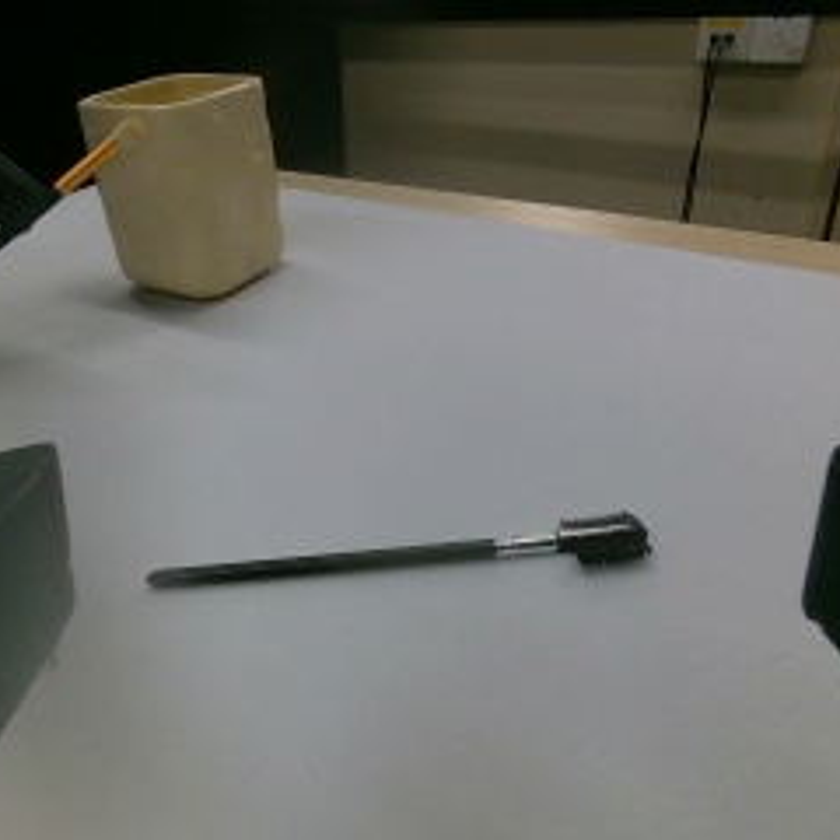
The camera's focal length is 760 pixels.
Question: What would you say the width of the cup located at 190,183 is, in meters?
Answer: 0.101m

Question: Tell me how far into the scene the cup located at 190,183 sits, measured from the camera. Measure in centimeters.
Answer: 40.1cm

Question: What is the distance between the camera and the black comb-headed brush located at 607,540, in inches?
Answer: 9.5in

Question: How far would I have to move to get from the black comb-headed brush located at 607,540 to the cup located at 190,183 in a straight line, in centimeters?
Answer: 28.4cm

